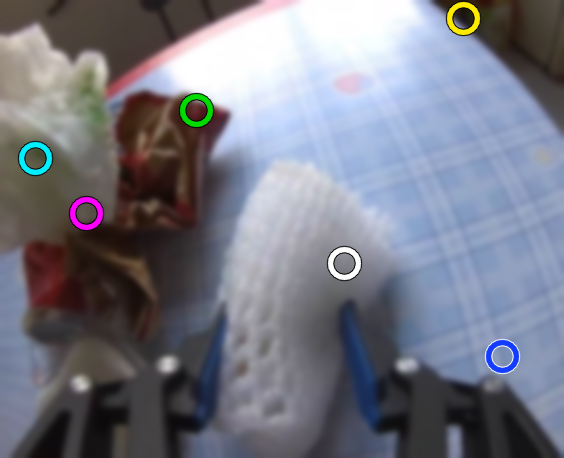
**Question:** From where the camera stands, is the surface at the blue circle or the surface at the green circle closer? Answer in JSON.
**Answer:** {"estimate": "surface at the blue circle"}

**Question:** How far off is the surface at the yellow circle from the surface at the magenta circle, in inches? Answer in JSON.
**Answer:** {"estimate_in": 52.6}

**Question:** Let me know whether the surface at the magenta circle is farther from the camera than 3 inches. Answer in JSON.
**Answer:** {"estimate": true}

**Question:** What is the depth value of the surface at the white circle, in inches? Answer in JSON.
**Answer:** {"estimate_in": 4.6}

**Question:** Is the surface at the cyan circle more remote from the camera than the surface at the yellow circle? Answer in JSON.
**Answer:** {"estimate": false}

